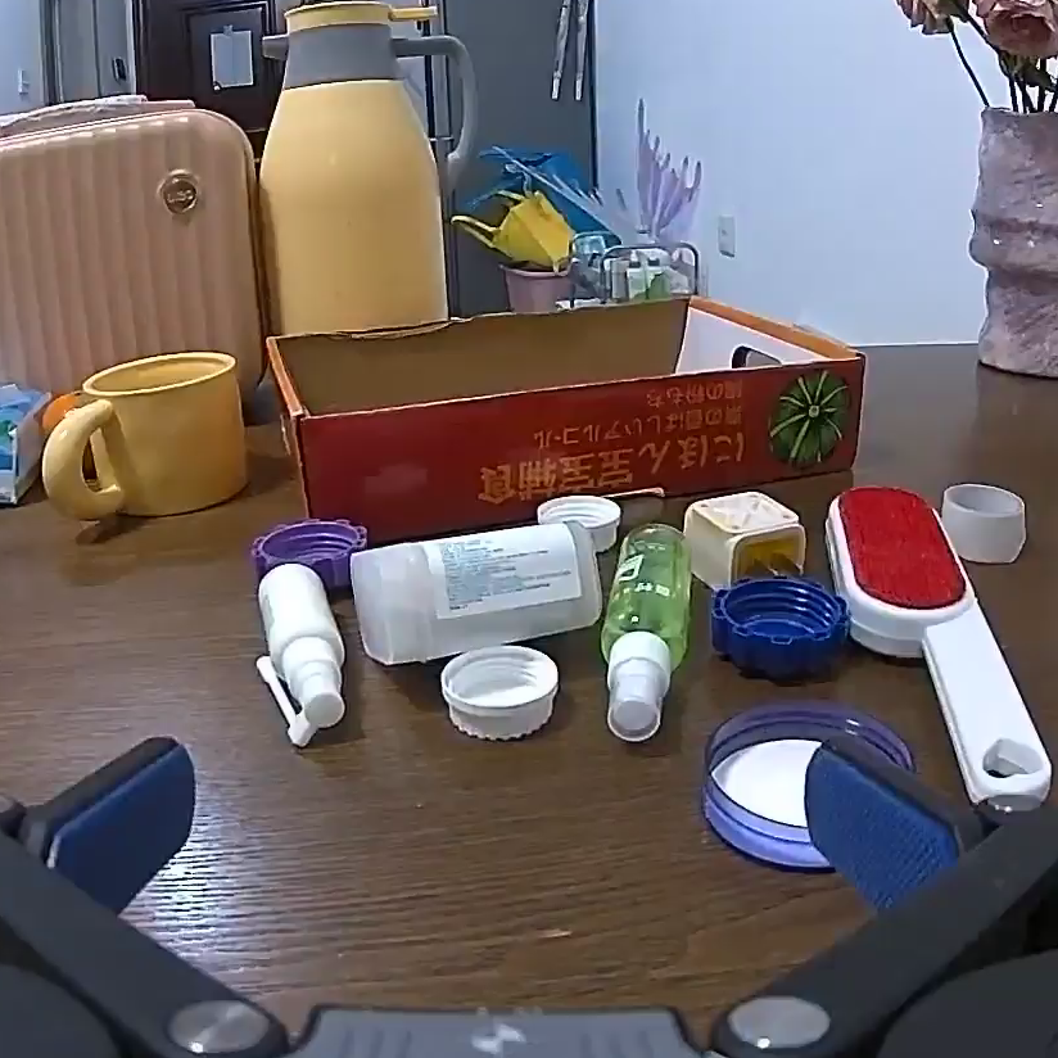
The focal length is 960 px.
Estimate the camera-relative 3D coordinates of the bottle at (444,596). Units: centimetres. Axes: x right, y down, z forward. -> (-2.0, 3.0, 34.1)
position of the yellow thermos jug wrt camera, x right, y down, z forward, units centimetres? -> (-10.8, -23.6, 66.2)
